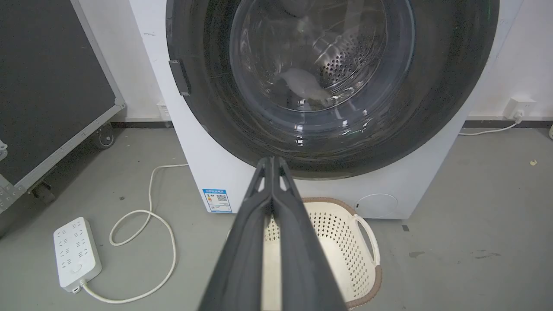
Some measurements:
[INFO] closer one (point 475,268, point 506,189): Point 475,268
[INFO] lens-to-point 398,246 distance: 58.6 cm
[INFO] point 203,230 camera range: 66.2 cm
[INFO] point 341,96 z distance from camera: 44.3 cm
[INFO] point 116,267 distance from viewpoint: 58.6 cm
